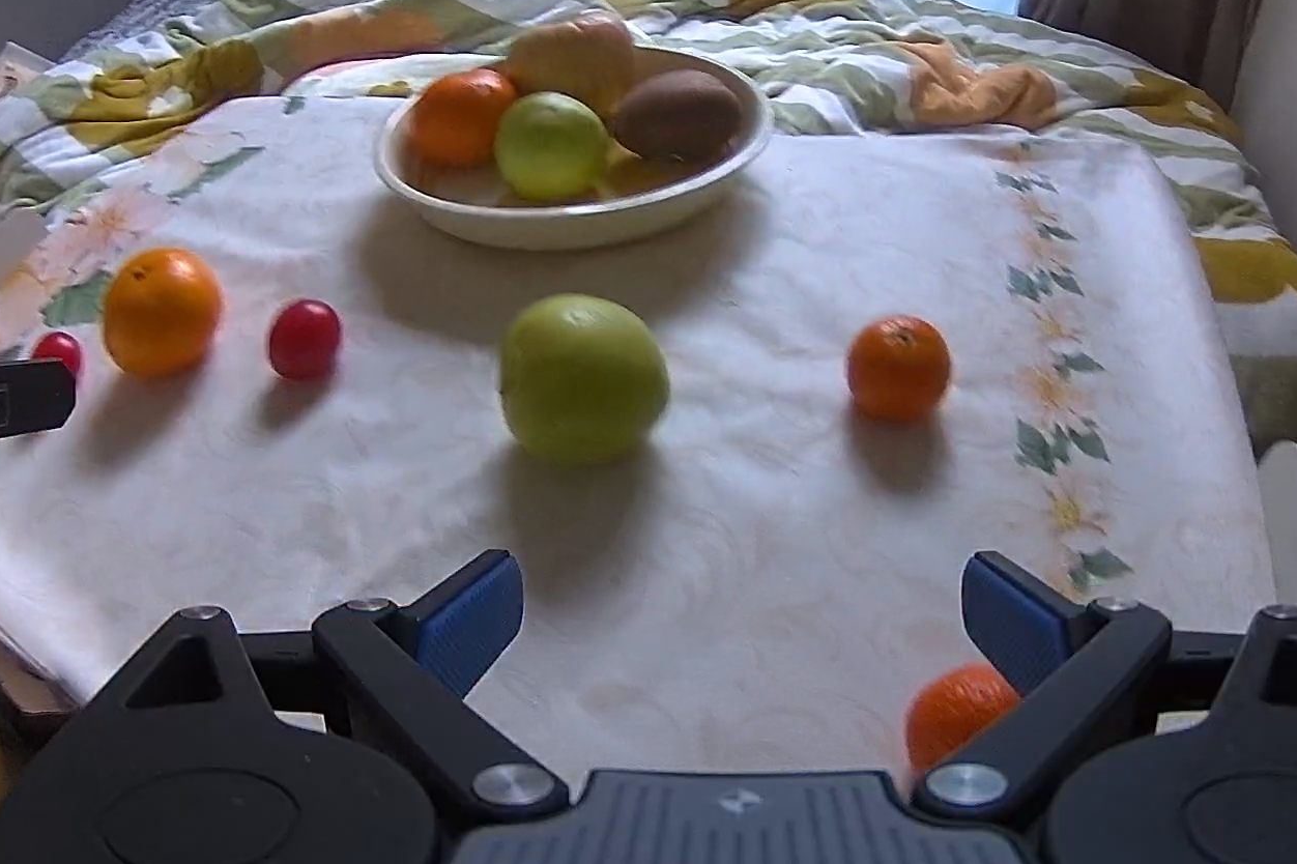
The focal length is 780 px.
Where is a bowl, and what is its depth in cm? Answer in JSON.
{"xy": [487, 220], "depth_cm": 29.3}
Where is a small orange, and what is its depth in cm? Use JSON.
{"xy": [159, 313], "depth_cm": 24.3}
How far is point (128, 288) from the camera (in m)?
0.24
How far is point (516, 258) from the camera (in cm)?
32.7
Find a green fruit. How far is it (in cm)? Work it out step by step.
Location: (584, 374)
Opposite edges: (499, 379), (667, 379)
Apparent span = 667 − 499 = 168 px
True span ≈ 5.2 cm
Depth = focal length × true span / apparent span = 780 × 5.2 / 168 = 24.1 cm
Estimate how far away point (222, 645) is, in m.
0.07
